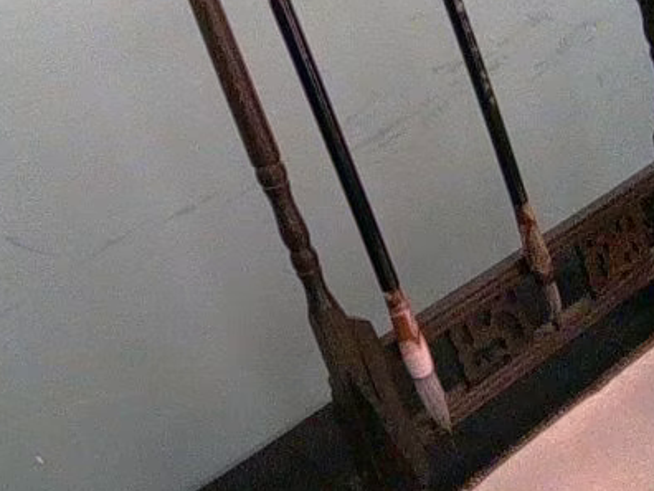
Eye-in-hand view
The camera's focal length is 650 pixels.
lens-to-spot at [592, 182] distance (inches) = 21.5
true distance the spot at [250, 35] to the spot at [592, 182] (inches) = 12.1
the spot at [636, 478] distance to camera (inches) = 10.2
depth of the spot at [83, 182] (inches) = 14.9
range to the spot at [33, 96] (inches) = 14.1
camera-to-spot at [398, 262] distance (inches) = 18.9
